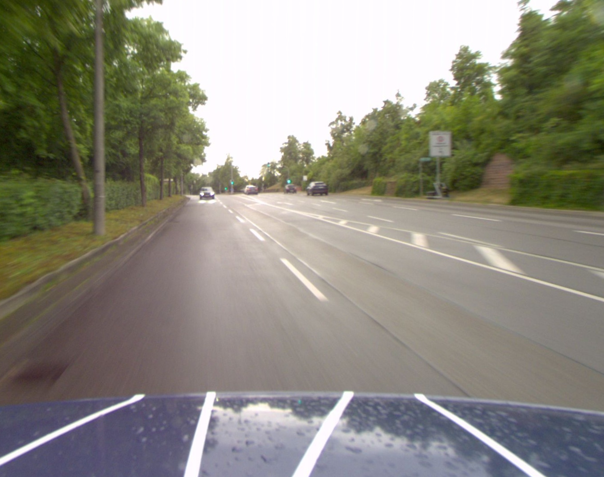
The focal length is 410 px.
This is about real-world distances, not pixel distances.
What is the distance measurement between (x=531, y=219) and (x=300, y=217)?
861 cm

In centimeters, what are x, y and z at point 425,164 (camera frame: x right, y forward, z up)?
(854, 3216, 555)

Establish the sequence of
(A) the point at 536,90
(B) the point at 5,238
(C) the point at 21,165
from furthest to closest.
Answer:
(A) the point at 536,90 → (C) the point at 21,165 → (B) the point at 5,238

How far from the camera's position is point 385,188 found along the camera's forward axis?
121 ft

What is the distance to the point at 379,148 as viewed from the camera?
1718 inches

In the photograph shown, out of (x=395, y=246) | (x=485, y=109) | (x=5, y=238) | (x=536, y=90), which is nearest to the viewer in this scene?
(x=5, y=238)

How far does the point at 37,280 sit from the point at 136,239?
603 centimetres

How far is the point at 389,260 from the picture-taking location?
367 inches

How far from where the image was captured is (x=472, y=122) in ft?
100

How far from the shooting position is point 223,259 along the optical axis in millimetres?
9233

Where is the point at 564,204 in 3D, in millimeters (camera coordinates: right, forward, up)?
(9797, 18521, 1482)

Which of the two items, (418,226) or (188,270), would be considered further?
(418,226)

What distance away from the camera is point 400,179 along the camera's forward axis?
34978mm

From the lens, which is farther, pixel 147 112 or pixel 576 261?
pixel 147 112

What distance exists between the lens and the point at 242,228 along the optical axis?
50.9 feet

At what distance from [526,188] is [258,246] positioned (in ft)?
48.1

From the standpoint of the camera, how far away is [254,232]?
1426cm

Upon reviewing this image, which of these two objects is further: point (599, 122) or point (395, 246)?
point (599, 122)

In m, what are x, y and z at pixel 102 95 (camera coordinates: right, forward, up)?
(-5.99, 10.79, 4.23)

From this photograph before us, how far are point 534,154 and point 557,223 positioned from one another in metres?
5.89

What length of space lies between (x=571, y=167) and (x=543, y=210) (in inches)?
102

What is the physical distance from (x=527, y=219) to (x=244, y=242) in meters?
11.0

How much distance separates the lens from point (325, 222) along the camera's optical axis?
1707 centimetres
